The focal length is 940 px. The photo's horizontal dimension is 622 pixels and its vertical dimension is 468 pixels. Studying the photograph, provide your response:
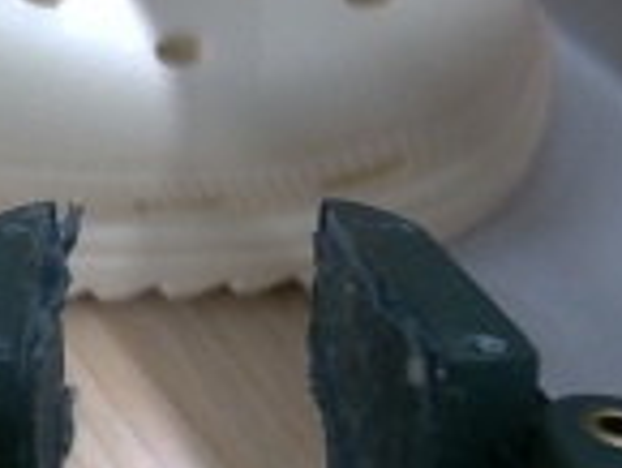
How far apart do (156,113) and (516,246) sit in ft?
0.309

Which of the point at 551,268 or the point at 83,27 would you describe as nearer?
the point at 83,27

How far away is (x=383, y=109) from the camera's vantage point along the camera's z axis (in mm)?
193

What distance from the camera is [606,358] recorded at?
216mm

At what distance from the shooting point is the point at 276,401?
211 millimetres

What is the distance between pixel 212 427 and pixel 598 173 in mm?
113

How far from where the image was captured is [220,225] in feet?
0.663

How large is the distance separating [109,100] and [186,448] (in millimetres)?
78

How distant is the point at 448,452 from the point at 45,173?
128mm

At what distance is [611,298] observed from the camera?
22.5 centimetres

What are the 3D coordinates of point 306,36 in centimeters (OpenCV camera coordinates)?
(-0.2, -3.9, 18.7)

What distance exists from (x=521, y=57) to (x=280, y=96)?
5.5 cm

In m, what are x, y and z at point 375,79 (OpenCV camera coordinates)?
(0.012, -0.030, 0.190)

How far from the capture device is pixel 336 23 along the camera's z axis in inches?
7.42

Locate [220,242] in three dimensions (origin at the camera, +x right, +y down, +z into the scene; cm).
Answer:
(-2.0, 0.2, 20.5)

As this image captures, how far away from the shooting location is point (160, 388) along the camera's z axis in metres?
0.210

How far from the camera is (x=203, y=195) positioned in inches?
7.72

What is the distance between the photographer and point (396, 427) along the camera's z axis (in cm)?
8.6

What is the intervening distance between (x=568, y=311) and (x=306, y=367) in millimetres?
59
